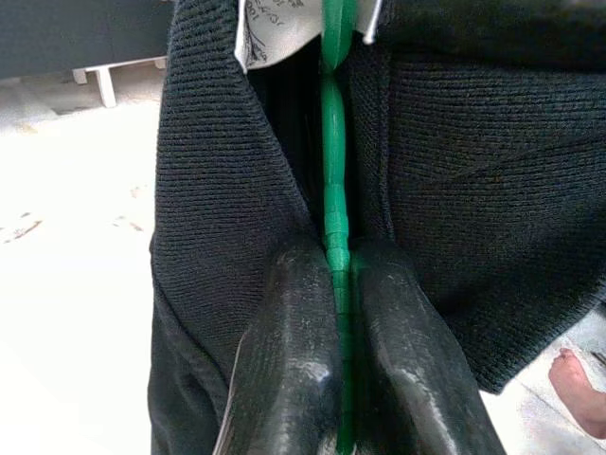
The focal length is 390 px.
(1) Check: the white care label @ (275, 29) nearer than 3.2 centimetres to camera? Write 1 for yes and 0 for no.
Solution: 0
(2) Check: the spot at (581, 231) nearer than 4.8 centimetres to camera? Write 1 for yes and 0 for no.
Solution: 0
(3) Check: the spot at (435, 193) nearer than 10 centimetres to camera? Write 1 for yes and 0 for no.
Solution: 1
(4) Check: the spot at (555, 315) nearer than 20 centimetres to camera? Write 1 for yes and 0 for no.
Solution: 1
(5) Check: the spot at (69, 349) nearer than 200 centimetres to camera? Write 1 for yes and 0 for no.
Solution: 1
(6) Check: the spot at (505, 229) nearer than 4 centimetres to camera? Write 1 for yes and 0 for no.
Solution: 0
